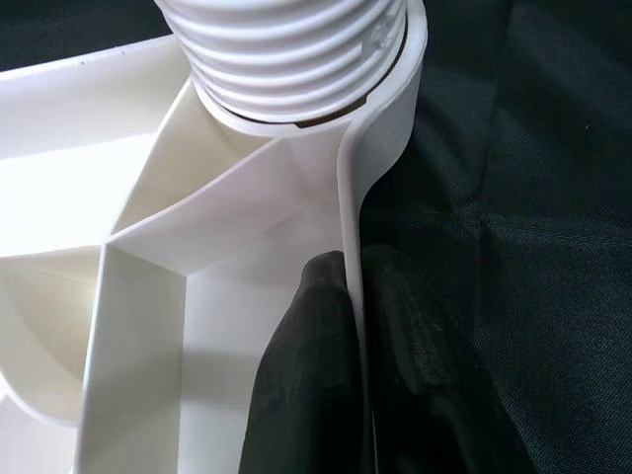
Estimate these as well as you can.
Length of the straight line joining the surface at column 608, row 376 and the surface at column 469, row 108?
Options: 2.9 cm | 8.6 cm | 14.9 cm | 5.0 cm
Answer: 8.6 cm
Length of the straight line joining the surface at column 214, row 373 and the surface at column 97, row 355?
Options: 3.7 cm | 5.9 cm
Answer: 3.7 cm
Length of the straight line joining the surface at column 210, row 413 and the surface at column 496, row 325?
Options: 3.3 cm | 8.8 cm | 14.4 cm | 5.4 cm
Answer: 8.8 cm
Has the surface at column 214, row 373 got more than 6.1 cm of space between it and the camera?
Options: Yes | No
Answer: Yes
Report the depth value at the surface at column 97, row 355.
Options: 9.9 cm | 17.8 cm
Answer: 9.9 cm
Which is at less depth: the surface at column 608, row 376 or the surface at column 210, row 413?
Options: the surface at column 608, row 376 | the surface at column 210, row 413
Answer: the surface at column 608, row 376
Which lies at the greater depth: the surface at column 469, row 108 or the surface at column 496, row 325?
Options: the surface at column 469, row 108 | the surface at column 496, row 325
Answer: the surface at column 469, row 108
